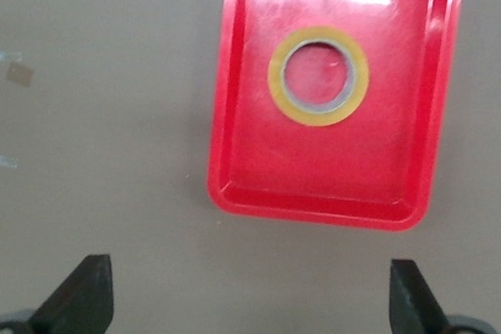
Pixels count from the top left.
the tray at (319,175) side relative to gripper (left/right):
right
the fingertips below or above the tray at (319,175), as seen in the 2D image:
below
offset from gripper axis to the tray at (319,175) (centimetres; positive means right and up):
5.5, -8.4
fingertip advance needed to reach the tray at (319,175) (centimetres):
41.0
